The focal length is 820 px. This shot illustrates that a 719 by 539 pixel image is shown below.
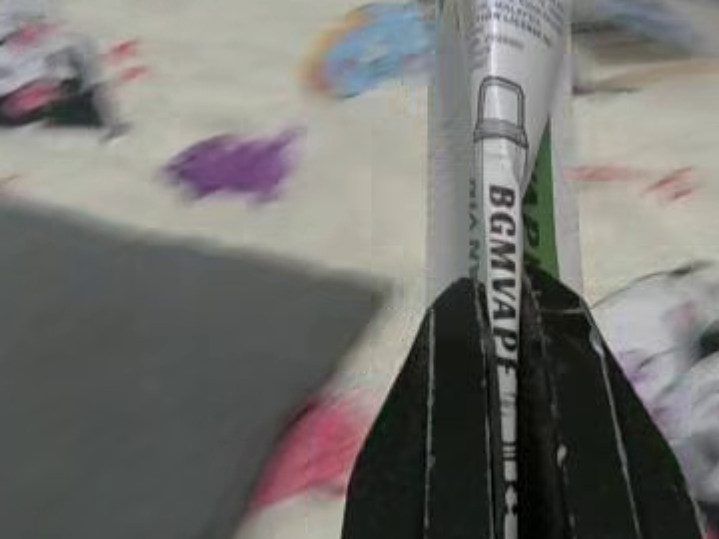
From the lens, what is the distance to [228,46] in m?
0.796

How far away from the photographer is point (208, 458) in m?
0.395

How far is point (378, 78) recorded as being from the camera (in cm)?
71.7

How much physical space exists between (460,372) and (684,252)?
1.563ft

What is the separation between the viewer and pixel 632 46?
699 millimetres

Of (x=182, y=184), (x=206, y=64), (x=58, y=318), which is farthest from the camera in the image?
(x=206, y=64)

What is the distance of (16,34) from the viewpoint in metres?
0.845

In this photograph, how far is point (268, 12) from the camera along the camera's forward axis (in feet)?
2.671

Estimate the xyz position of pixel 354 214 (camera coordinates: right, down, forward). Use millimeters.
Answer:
(-3, -39, 585)

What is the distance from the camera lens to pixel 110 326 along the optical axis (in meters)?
0.433

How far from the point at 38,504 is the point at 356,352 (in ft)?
0.593

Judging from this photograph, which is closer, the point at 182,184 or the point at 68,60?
the point at 182,184

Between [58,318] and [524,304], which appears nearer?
[524,304]

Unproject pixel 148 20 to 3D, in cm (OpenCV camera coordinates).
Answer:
(-21.3, -25.3, 84.2)

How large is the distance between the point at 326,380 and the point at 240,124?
320 mm

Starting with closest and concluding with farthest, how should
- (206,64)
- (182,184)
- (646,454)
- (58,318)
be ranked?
(646,454), (58,318), (182,184), (206,64)

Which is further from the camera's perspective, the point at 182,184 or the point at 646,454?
the point at 182,184

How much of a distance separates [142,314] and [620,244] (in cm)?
29.7

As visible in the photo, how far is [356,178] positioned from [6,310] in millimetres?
262

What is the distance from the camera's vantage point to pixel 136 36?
82.8 cm

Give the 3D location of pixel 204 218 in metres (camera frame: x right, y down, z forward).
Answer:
(-0.114, -0.038, 0.626)

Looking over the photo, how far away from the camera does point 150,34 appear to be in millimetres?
828

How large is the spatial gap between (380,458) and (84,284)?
0.408 m
